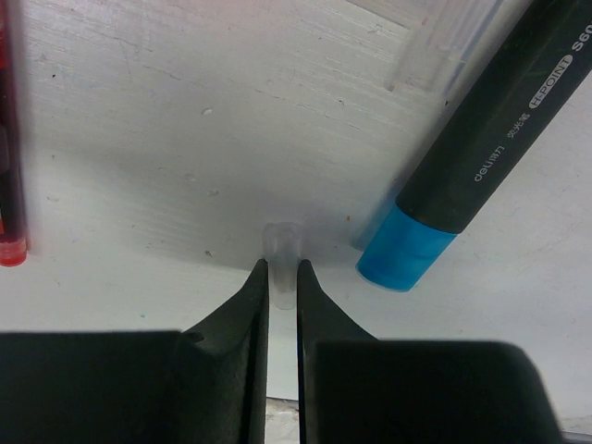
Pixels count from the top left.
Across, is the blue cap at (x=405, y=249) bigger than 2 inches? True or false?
False
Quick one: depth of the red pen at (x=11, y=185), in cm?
11.4 centimeters or so.
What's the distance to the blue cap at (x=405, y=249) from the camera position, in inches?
5.0 inches.
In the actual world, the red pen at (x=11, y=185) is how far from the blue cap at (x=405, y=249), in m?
About 0.132 meters apart.
